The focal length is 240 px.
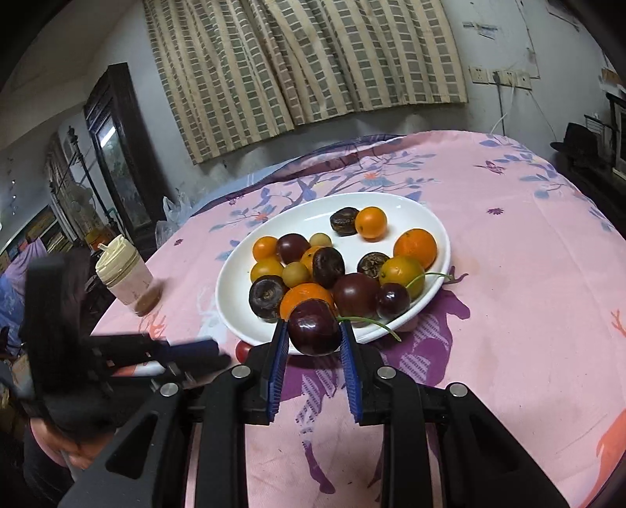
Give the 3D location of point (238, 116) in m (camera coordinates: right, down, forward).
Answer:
(-0.376, -0.745, 0.989)

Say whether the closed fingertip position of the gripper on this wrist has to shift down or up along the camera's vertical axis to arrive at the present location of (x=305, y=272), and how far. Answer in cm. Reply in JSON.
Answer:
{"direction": "up", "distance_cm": 3.1}

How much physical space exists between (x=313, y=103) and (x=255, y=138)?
31.4 cm

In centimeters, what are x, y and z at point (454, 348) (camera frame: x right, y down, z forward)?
(10.8, 6.3, 15.6)

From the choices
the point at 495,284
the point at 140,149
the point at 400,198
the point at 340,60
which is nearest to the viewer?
the point at 495,284

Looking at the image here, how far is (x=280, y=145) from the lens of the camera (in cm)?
110.4

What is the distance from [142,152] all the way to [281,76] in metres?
1.071

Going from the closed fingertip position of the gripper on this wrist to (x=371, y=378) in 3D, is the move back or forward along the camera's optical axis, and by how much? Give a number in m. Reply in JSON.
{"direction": "back", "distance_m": 0.052}

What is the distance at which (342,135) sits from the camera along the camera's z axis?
1006 mm

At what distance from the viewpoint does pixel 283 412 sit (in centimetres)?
16.1

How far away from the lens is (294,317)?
0.391 ft

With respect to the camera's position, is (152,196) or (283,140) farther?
(152,196)

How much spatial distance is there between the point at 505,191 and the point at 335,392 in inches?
14.99

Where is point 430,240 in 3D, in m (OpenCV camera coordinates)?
(0.106, -0.024, 0.203)

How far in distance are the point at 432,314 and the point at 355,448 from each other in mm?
124

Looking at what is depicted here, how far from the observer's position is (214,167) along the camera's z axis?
1267mm

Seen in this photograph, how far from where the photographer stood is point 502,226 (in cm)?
23.1

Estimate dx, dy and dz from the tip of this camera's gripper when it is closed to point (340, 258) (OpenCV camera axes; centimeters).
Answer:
(2.2, -4.3, 8.3)

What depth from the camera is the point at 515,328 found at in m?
0.142

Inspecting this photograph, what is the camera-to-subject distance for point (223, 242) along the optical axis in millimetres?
419

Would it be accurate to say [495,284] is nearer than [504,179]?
Yes

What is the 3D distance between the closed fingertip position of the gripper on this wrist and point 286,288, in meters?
0.100

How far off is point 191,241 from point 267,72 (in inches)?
30.94

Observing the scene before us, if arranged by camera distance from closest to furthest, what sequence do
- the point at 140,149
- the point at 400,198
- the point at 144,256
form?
the point at 400,198
the point at 140,149
the point at 144,256

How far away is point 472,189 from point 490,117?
0.860m

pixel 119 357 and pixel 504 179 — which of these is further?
pixel 504 179

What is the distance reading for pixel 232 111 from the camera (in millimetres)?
987
